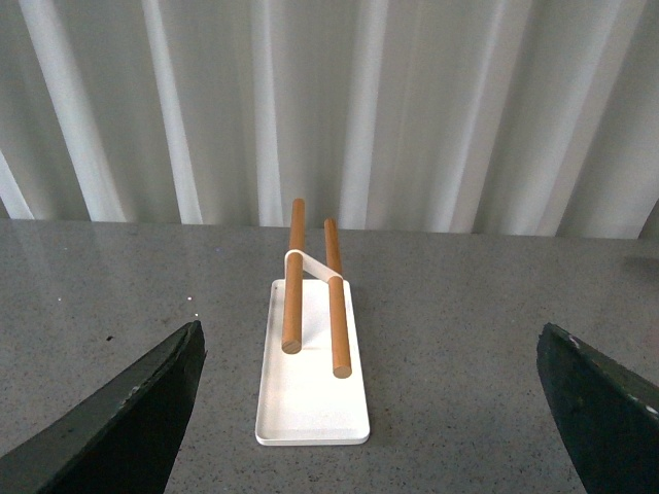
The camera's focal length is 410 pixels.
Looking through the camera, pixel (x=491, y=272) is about 25.2 in away.
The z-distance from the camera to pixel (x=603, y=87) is 23.4 in.
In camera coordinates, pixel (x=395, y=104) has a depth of 24.5 in.
